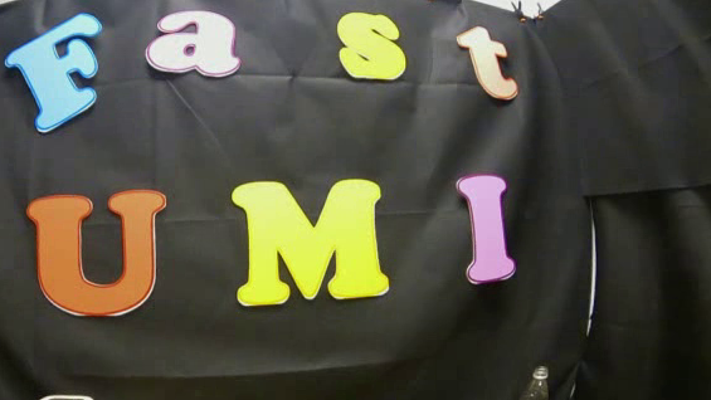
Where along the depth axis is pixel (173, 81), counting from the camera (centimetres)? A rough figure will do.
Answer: 76
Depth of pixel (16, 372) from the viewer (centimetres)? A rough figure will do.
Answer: 53
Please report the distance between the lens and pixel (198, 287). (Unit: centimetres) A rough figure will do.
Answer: 70
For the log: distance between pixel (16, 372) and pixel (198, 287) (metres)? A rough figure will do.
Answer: 0.46
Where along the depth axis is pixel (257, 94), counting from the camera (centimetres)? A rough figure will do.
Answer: 82
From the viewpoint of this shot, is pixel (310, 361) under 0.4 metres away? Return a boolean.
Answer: false
